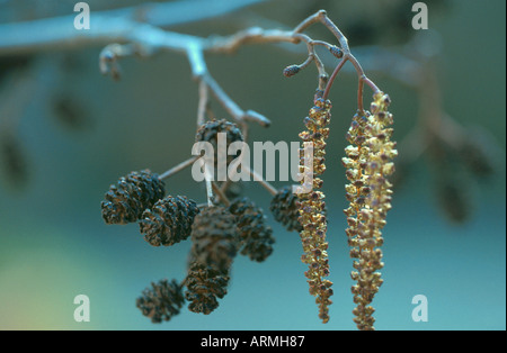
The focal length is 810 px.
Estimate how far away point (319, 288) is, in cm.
21.1
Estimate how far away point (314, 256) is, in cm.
21.1
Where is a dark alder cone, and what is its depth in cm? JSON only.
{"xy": [214, 237], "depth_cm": 20.0}
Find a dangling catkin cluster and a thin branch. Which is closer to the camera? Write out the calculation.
Dangling catkin cluster: at (367, 200), depth: about 20.3 cm
Thin branch: at (178, 168), depth: about 23.3 cm
Depths: 20.3 < 23.3
Answer: dangling catkin cluster
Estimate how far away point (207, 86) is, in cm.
27.3
